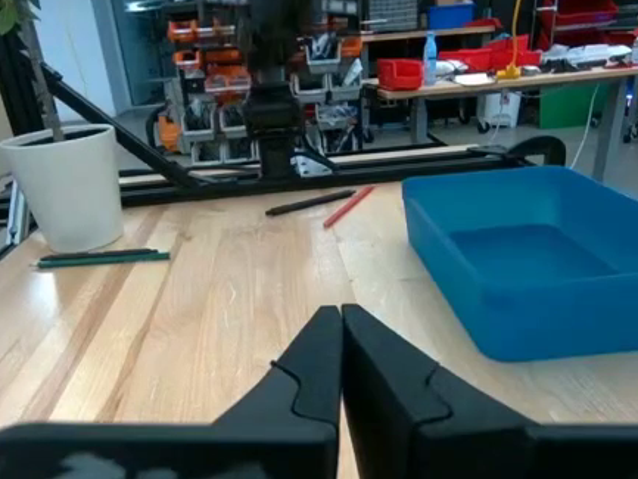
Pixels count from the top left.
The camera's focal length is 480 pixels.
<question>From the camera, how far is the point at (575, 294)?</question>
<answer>32 cm</answer>
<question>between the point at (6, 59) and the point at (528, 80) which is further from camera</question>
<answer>The point at (528, 80)</answer>
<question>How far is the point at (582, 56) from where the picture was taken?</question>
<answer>259 cm</answer>
